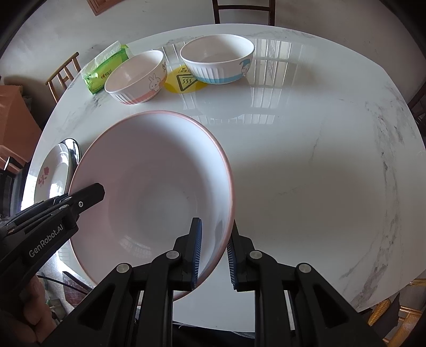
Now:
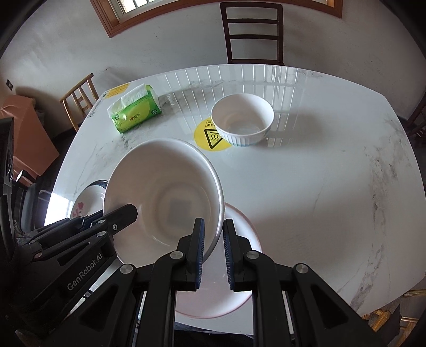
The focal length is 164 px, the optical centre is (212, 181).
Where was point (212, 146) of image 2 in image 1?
[183, 89]
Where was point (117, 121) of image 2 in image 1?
[89, 80]
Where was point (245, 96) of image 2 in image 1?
[222, 37]
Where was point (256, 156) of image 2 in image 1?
[235, 95]
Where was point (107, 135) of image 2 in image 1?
[81, 99]
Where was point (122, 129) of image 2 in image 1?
[94, 89]
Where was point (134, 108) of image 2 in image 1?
[106, 65]
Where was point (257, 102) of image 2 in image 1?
[235, 42]
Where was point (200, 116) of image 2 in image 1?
[174, 65]
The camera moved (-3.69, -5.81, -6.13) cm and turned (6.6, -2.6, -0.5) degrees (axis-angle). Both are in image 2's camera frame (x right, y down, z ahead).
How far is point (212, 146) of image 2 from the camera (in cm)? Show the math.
In image 1: (183, 89)
Lens distortion: too large to triangulate
Estimated depth ≈ 32.6 cm
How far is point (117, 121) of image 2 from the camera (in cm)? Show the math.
In image 1: (89, 80)
Lens distortion: too large to triangulate
Estimated depth ≈ 36.6 cm
